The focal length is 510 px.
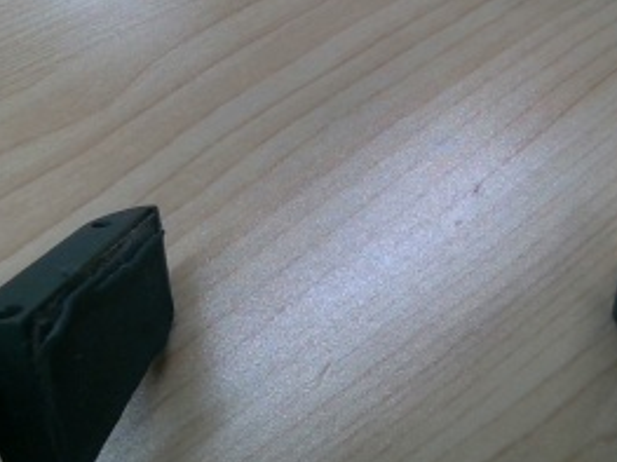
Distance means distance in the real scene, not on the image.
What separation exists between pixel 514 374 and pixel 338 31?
0.09 m

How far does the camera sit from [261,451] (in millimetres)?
94

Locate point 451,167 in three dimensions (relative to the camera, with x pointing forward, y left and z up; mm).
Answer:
(115, -33, 15)

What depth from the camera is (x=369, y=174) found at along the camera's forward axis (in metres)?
0.12

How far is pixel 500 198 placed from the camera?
111 millimetres

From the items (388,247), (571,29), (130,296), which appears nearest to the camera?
(130,296)

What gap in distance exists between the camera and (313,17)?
0.445 feet

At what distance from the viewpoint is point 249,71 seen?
0.13m

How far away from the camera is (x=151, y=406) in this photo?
0.324 feet

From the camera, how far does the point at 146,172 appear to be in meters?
0.12

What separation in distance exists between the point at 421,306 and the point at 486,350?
16 millimetres

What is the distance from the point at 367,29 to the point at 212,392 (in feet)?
0.32

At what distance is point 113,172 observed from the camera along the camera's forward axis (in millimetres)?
120

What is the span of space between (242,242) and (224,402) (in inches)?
1.29

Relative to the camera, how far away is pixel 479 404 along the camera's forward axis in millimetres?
93

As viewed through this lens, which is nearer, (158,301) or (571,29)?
(158,301)

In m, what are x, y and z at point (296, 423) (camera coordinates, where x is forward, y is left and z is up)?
(0.095, 0.002, -0.036)

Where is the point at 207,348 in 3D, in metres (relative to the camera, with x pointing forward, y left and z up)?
(0.102, 0.020, -0.023)

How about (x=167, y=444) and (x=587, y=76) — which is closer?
(x=167, y=444)

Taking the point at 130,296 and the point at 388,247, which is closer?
the point at 130,296

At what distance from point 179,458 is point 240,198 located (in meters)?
0.05

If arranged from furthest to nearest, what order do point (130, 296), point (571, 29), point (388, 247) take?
point (571, 29), point (388, 247), point (130, 296)

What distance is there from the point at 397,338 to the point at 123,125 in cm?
8.1
